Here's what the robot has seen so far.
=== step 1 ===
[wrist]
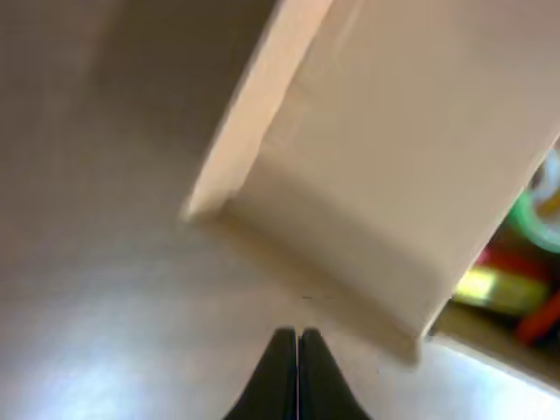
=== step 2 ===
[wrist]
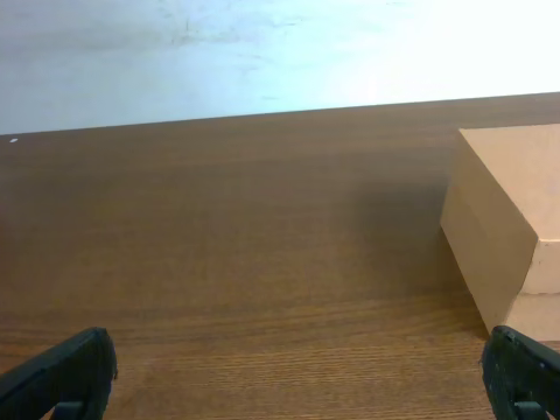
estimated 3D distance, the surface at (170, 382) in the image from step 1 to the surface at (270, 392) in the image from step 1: 29 cm
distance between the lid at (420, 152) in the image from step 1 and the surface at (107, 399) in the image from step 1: 31 cm
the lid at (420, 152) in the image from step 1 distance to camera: 19 cm
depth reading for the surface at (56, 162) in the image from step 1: 27 cm
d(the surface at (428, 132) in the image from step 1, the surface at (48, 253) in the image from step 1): 28 cm
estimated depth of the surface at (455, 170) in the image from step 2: 31 cm
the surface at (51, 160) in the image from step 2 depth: 55 cm
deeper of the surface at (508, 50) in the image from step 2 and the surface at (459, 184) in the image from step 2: the surface at (508, 50) in the image from step 2
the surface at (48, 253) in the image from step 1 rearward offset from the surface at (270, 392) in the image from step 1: 23 cm
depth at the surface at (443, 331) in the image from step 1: 21 cm
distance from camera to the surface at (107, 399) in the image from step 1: 32 cm
